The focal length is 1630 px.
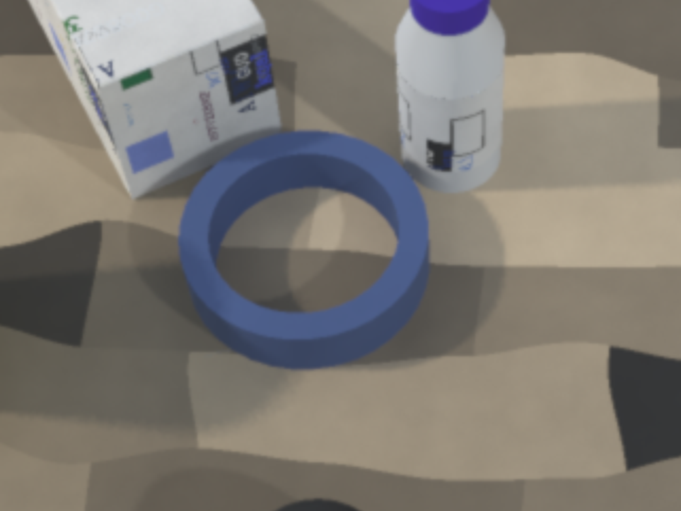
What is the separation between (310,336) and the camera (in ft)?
2.042

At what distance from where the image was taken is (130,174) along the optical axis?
0.679 meters

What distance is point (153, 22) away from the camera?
25.38 inches

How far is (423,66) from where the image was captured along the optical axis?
0.622 metres
